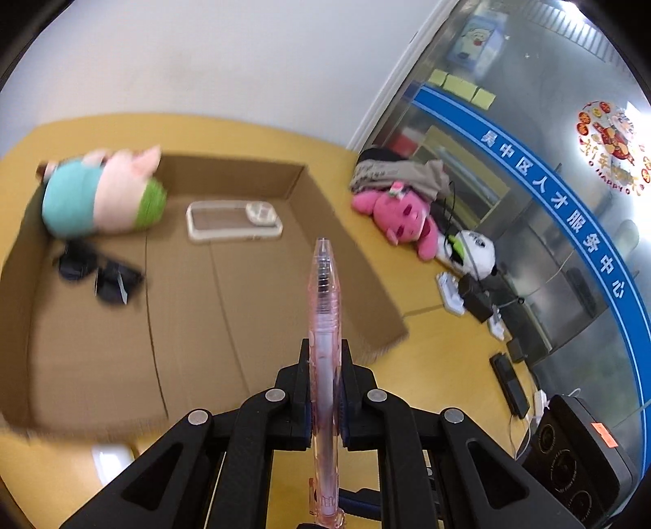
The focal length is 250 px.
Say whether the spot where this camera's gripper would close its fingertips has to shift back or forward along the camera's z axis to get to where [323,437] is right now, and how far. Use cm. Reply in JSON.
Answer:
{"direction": "back", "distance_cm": 5.5}

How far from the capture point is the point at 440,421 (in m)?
0.063

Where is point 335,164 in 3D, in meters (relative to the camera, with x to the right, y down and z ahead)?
(0.045, -0.386, 0.761)

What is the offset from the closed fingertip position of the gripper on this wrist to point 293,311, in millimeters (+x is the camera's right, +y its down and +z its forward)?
(-36, 4, 184)

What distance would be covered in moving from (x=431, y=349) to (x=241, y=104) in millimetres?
889

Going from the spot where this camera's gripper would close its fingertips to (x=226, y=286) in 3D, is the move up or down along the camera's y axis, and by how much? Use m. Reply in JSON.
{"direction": "up", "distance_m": 0.028}

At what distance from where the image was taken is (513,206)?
0.579 meters

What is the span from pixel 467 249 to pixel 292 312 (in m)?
0.517

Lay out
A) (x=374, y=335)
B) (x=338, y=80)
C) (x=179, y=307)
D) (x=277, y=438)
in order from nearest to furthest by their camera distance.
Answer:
1. (x=277, y=438)
2. (x=179, y=307)
3. (x=374, y=335)
4. (x=338, y=80)

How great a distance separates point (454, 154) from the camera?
0.723m

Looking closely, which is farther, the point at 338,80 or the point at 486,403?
the point at 338,80

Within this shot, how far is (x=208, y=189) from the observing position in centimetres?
36.0

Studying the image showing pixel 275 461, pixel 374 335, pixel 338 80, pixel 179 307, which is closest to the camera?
pixel 275 461

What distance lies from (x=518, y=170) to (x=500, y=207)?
0.471 ft

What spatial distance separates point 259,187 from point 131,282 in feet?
0.885

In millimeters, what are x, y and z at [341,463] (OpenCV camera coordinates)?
(21, 194, 214)

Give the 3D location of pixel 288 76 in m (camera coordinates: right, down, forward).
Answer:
(-0.112, -0.691, 0.630)

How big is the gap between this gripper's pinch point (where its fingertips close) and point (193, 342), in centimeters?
16.8

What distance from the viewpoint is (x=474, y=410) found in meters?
0.343

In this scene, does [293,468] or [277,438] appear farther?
[293,468]

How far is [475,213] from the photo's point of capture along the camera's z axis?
27.52 inches

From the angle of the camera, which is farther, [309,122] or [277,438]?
[309,122]

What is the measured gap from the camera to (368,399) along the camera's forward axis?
0.073 meters

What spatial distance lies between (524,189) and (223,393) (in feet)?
2.847

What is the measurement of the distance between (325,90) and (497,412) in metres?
1.086

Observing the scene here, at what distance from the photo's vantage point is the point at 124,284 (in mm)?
208

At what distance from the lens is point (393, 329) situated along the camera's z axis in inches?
11.25
